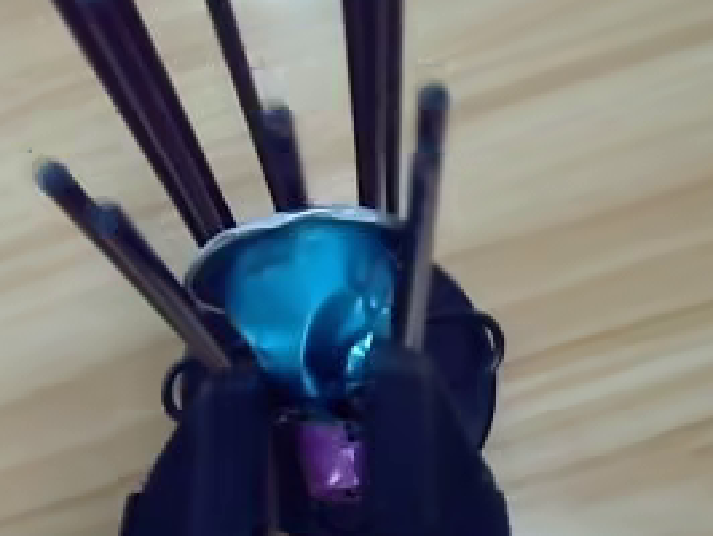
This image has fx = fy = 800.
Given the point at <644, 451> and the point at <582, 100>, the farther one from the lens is the point at <582, 100>.
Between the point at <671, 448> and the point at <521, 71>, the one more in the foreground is the point at <671, 448>.
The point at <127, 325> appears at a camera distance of eleven inches.
